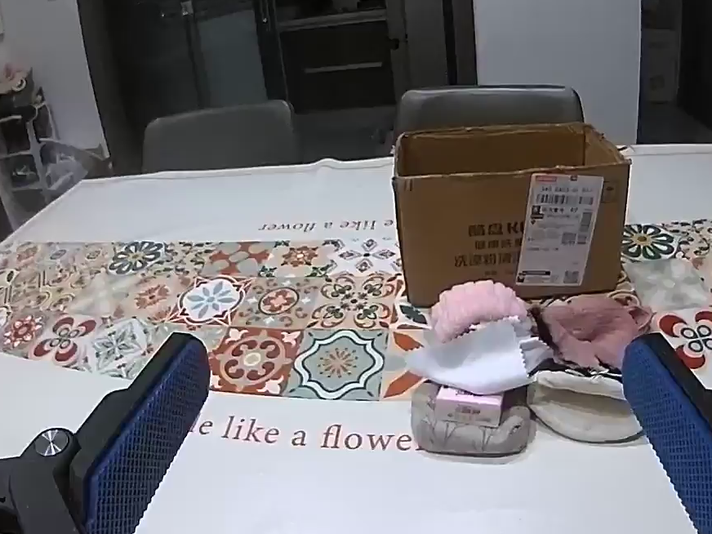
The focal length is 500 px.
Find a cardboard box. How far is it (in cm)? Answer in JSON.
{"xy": [464, 215], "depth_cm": 47.7}
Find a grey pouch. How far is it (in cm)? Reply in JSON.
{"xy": [442, 437], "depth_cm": 34.7}
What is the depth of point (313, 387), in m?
0.432
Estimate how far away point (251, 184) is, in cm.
88.3
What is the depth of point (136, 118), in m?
1.945
